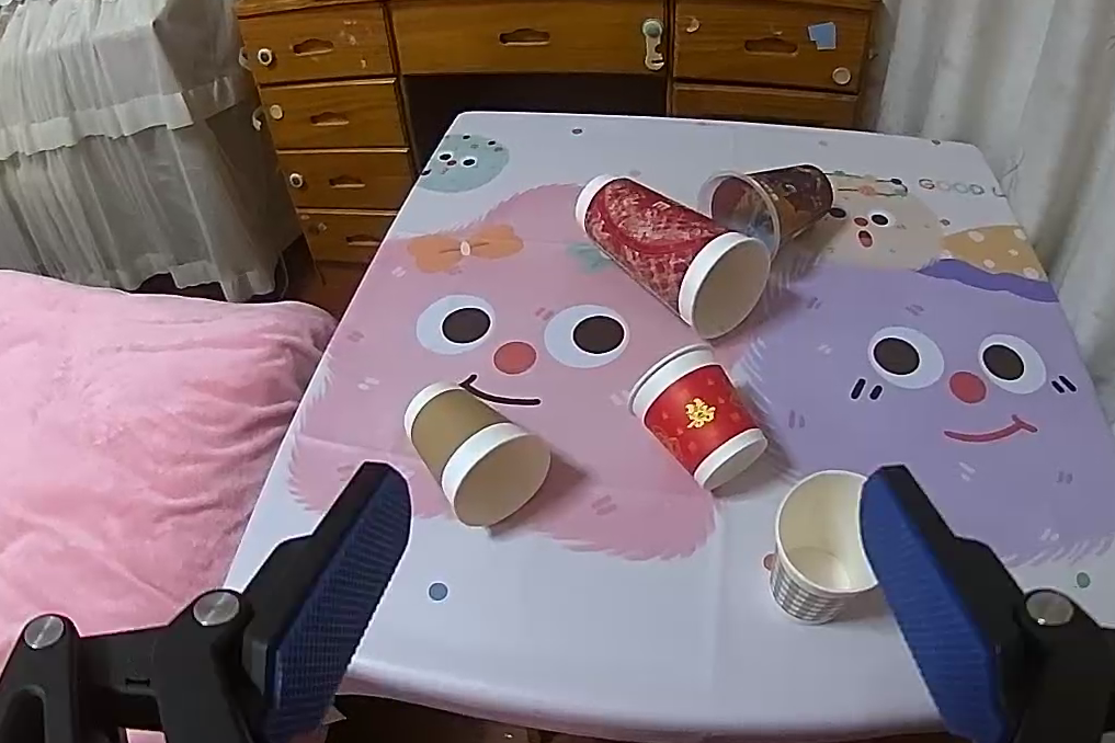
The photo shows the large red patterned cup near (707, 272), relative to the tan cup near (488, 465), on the right.
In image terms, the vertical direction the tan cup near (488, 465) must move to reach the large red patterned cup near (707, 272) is up.
